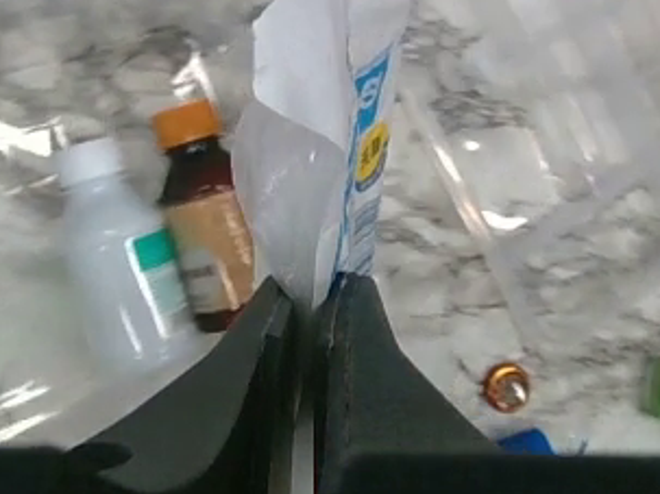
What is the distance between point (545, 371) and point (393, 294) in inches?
3.95

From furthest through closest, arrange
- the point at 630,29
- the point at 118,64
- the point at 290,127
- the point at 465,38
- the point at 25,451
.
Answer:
the point at 630,29 > the point at 465,38 > the point at 118,64 > the point at 290,127 > the point at 25,451

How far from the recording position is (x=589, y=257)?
475 millimetres

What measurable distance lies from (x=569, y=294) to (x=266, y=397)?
0.404 metres

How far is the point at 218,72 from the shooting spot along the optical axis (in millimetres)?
407

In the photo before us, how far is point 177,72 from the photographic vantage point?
15.78 inches

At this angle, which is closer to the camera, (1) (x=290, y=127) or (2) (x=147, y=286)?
(1) (x=290, y=127)

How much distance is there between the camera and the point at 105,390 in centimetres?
39.7

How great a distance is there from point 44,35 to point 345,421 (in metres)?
0.343

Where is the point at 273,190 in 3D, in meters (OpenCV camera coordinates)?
(-0.009, -0.009, 0.133)

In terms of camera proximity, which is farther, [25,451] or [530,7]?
[530,7]

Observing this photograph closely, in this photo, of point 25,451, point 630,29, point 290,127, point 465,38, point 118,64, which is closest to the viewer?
point 25,451

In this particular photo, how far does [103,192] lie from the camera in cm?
35.6

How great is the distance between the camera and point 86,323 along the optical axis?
0.363m

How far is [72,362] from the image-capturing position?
0.392 metres

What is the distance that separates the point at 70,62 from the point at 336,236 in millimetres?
292

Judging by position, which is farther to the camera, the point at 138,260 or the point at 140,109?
the point at 140,109

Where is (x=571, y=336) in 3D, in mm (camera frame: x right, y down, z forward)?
(134, 49, 473)

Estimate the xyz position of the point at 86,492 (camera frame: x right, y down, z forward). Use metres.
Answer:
(-0.010, 0.010, 0.037)

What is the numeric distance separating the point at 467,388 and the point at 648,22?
23.5 cm

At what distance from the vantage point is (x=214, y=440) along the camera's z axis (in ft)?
0.261

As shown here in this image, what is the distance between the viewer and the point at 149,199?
398mm

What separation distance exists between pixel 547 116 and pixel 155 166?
0.214 metres
